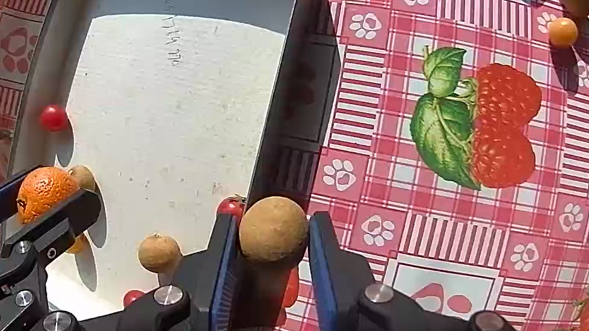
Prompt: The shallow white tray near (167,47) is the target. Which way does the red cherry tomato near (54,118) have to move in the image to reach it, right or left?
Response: right

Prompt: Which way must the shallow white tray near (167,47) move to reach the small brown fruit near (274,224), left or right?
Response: right

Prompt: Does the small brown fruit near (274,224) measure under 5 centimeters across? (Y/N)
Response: Y

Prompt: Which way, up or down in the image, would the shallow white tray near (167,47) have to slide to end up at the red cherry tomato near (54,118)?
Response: down

